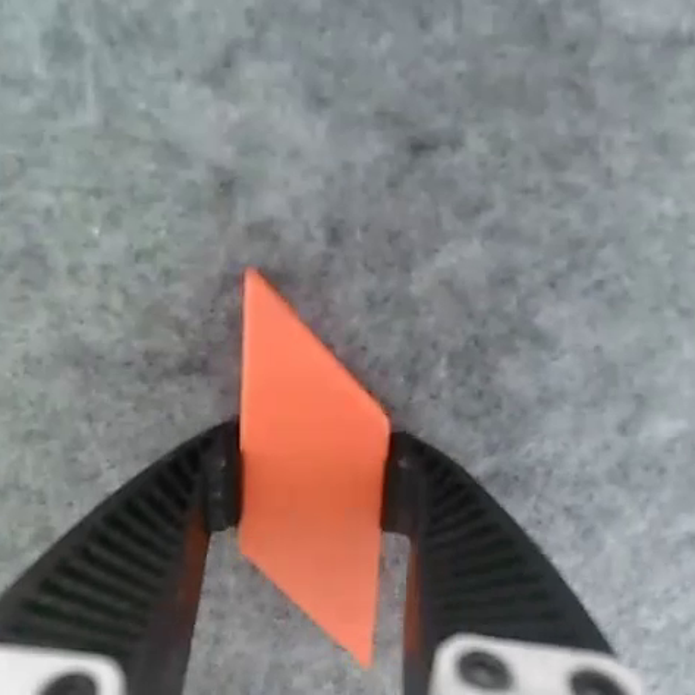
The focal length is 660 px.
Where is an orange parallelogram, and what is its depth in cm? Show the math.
Location: (308, 461)
Opposite edges: (242, 464), (384, 469)
Size in the image = √((384 - 242)² + (469 - 464)²) = 142 px
Actual size ≈ 2.5 cm
Depth = focal length × actual size / size in the image = 660 × 2.5 / 142 = 11.6 cm
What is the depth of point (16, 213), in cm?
10.6
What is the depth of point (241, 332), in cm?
11.3
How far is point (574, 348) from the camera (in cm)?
11.7
